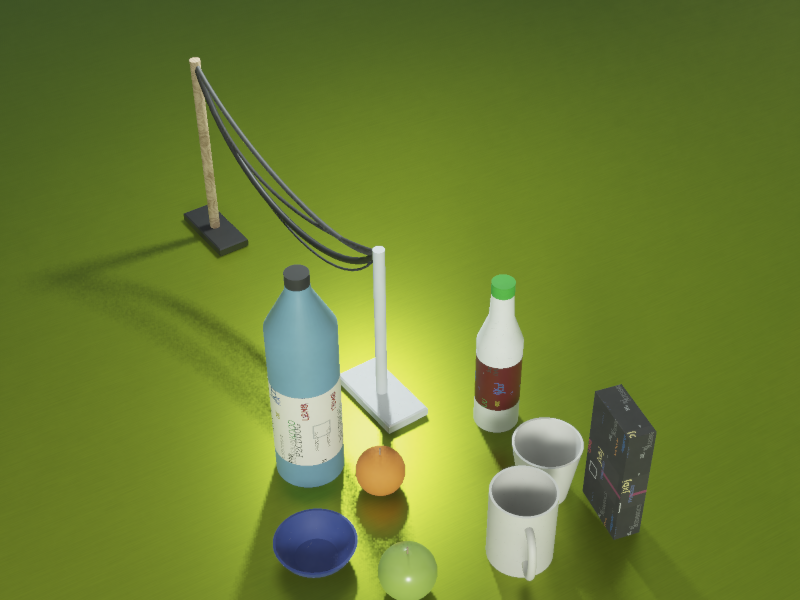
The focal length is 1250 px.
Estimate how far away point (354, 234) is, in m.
2.000
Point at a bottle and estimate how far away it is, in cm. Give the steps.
Position in the image: (499, 361)
Endpoints: (476, 351), (522, 355)
Size in pixels = √((522 − 476)² + (355 − 351)²) = 46 px
Real size ≈ 5.8 cm
Distance = focal length × real size / size in pixels = 1250 × 5.8 / 46 = 157.6 cm
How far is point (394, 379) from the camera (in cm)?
171.3
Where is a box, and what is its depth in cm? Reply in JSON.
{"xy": [618, 461], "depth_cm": 144.3}
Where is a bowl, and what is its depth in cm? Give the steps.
Position in the image: (315, 542)
Endpoints: (273, 543), (357, 543)
Size in pixels = 357 − 273 = 84 px
Real size ≈ 10.0 cm
Distance = focal length × real size / size in pixels = 1250 × 10.0 / 84 = 148.8 cm
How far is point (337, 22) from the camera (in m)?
2.573
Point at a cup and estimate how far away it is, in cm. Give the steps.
Position in the image: (549, 449)
Endpoints: (520, 425), (574, 472)
Size in pixels = √((574 − 520)² + (472 − 425)²) = 72 px
Real size ≈ 9.2 cm
Distance = focal length × real size / size in pixels = 1250 × 9.2 / 72 = 159.7 cm
